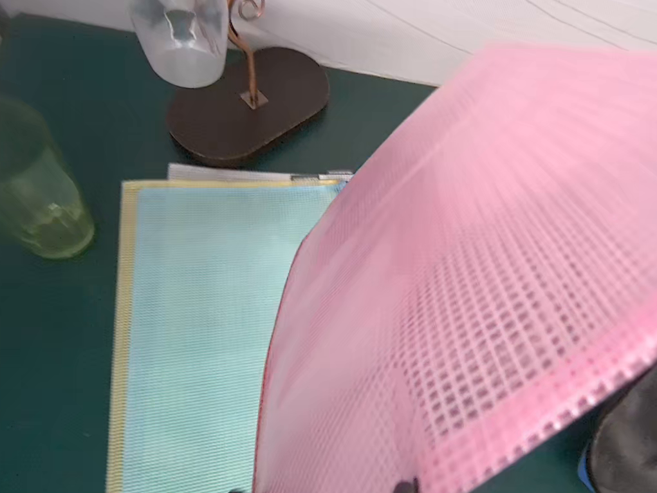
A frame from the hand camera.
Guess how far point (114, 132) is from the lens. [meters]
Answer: Close to 0.571 m.
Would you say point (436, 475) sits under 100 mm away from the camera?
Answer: Yes
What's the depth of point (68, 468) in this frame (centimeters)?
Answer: It's 41.7 cm away.
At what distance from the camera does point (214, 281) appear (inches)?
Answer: It's 19.4 in away.
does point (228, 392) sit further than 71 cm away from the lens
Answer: No
